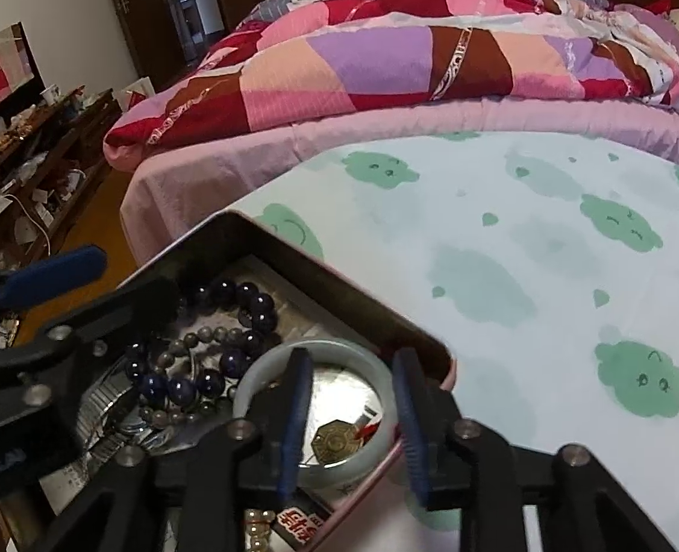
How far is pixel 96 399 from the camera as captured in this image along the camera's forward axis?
14.6 centimetres

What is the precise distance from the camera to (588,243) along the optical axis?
20.1 cm

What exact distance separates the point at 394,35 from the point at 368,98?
0.17 meters

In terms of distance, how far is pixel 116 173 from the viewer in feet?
5.61

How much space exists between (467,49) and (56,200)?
181.4 centimetres

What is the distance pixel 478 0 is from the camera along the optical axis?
778mm

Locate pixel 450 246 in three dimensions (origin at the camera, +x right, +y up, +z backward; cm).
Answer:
(6.8, 1.8, -21.9)

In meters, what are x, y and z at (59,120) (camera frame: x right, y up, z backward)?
(-1.489, 0.806, -1.410)

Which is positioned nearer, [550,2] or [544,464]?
[544,464]

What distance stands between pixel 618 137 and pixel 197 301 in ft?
2.86

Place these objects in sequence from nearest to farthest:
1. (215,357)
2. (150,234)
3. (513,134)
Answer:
1. (215,357)
2. (513,134)
3. (150,234)

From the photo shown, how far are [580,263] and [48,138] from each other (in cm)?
216.0

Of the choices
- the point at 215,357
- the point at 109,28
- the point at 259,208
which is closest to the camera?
the point at 215,357

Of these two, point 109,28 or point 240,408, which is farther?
point 109,28

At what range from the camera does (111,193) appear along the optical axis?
1564 mm

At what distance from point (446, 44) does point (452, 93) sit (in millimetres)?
113

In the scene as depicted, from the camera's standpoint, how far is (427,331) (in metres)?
0.14

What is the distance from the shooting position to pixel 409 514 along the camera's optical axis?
13.0cm

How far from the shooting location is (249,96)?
657mm

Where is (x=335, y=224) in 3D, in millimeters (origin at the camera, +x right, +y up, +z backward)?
(-3, 34, -242)

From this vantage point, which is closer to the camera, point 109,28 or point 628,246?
point 628,246

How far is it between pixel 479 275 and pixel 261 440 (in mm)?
165

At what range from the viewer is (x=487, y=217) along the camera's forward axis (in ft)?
0.76
